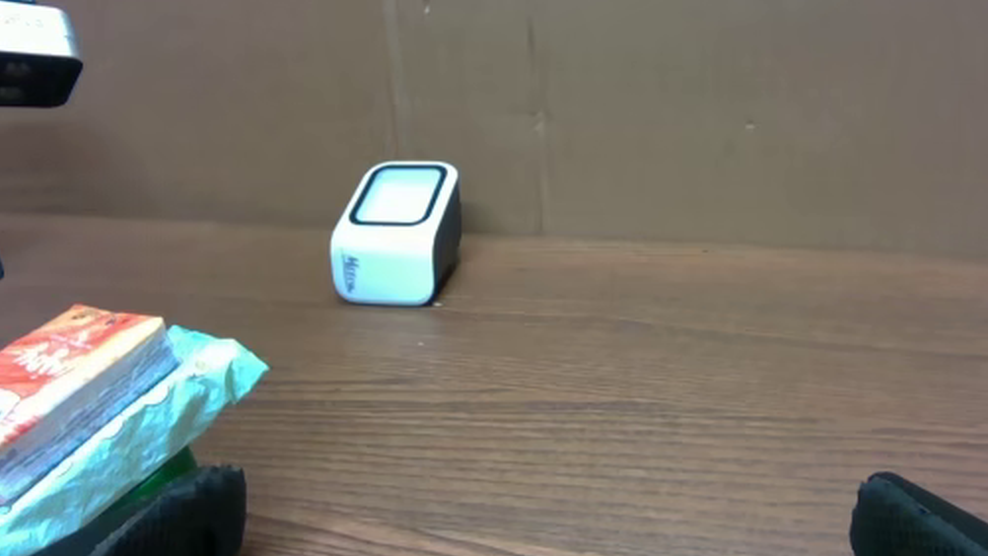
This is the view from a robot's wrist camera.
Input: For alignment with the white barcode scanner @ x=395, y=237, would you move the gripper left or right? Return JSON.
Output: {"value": "left"}
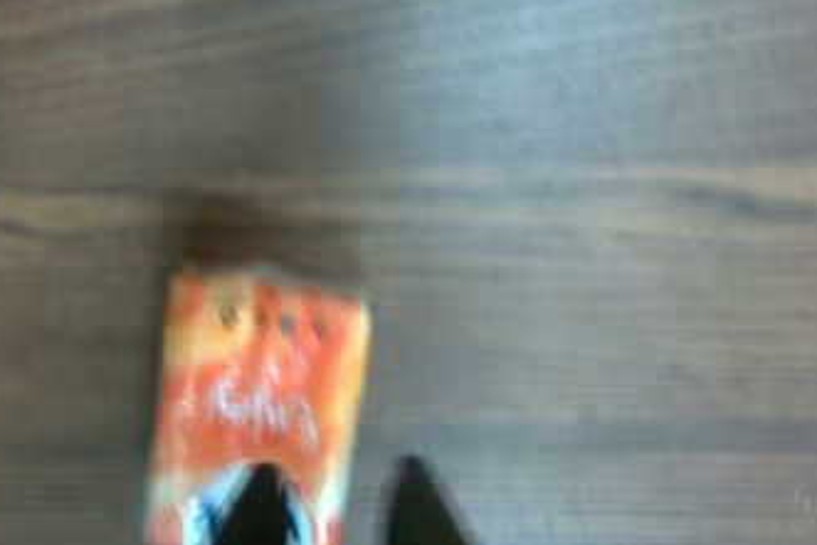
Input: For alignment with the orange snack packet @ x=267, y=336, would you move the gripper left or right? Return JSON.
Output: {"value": "left"}
